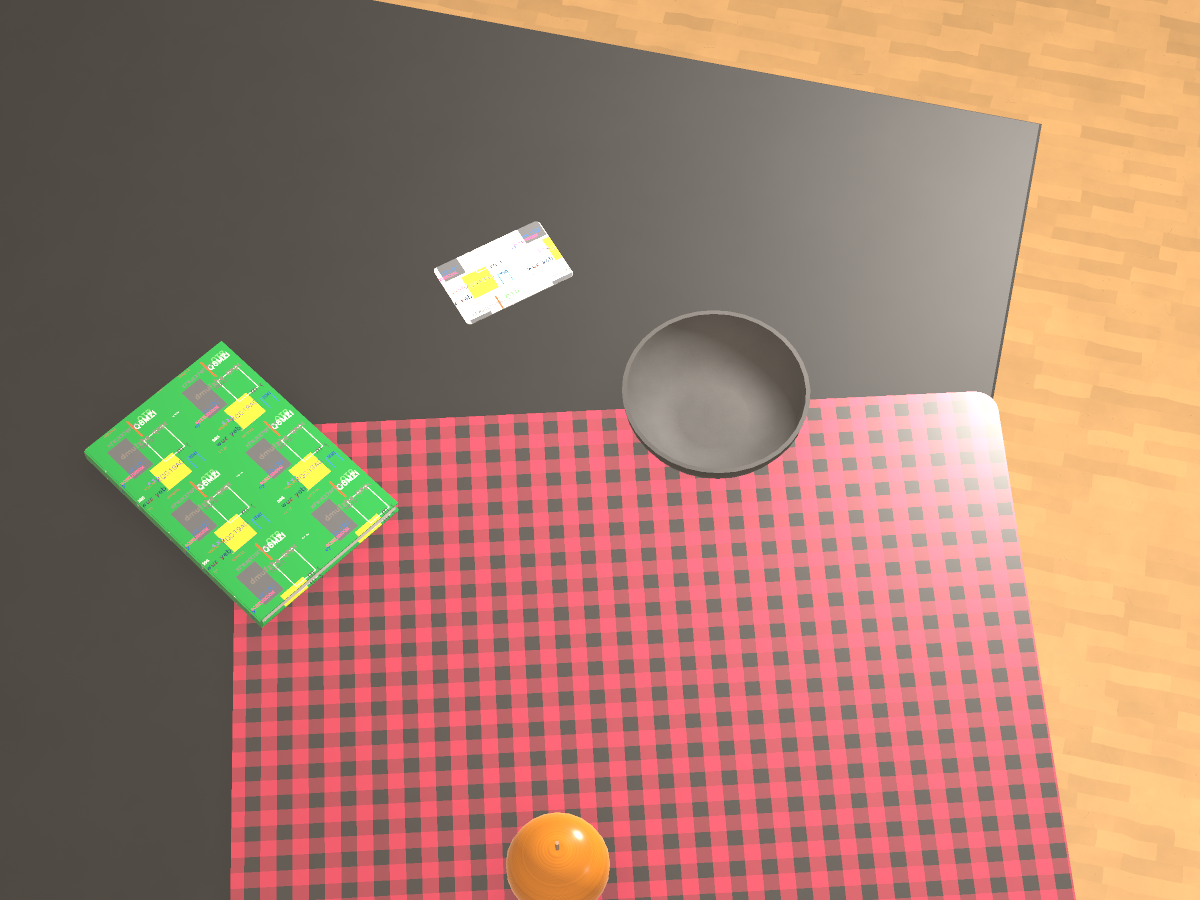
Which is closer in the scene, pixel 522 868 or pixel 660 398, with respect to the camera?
pixel 522 868

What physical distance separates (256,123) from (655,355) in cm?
36.3

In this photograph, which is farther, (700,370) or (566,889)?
(700,370)

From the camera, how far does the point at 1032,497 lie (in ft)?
8.621

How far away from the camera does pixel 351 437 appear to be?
1705 mm

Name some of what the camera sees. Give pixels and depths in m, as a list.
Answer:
- bowl [715, 394]: 1.718 m
- book [241, 483]: 1.675 m

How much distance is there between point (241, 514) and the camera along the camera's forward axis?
1.663 metres

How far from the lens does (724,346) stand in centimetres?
172.3

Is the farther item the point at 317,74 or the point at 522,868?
the point at 317,74

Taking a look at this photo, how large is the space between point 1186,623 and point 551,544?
3.612 ft

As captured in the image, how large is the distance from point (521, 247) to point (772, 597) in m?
0.326

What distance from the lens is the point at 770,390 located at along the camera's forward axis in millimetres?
1713

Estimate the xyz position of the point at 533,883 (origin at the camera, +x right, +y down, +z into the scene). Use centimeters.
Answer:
(-4.0, 26.1, 149.9)

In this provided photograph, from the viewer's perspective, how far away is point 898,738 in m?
1.599

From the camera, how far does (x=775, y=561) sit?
1.660 m

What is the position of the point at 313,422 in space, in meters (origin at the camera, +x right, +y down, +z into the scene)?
(-0.197, -0.019, 1.714)

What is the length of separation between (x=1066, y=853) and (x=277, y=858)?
495 millimetres

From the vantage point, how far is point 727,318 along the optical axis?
67.30 inches
